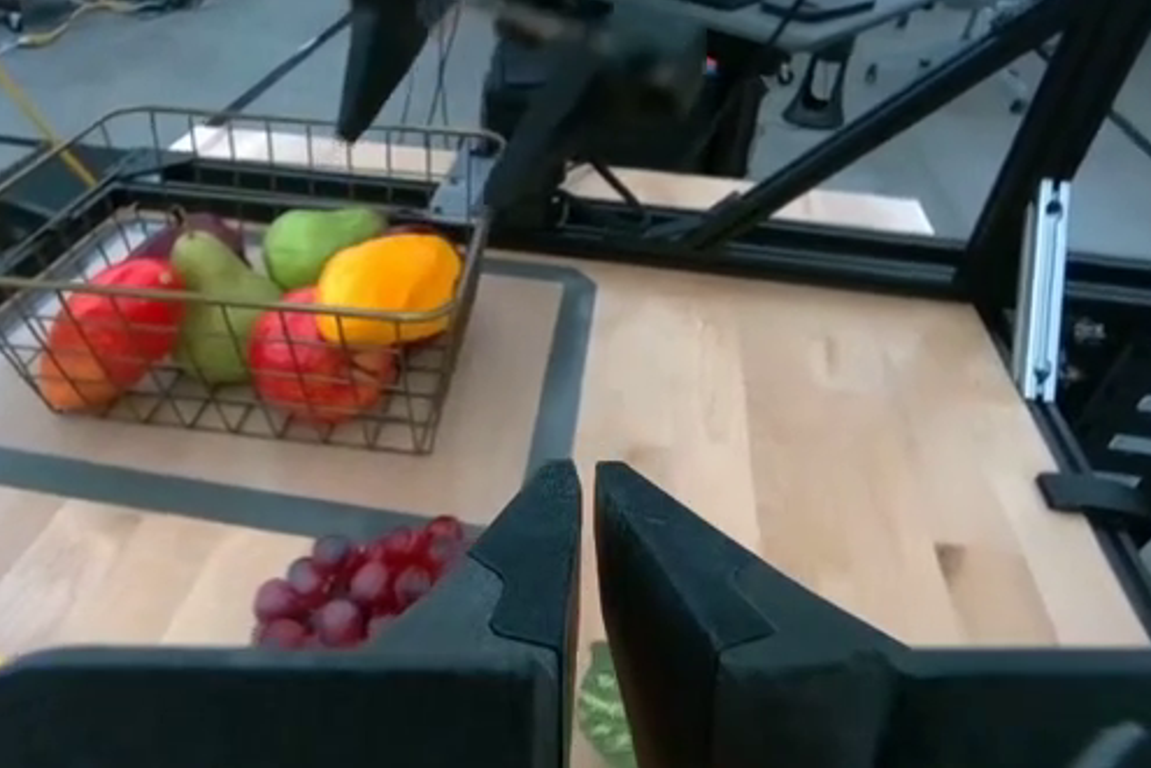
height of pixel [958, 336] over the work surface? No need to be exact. 0 cm
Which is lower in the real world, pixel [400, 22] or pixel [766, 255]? Pixel [766, 255]
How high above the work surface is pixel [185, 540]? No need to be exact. 0 cm
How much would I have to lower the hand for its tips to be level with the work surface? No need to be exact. 24 cm
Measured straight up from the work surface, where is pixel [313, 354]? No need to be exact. 7 cm
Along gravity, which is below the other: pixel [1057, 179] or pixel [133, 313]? Pixel [133, 313]
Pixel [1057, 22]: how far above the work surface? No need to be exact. 20 cm
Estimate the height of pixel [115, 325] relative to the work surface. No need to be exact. 7 cm
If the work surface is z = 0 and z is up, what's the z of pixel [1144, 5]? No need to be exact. 22 cm
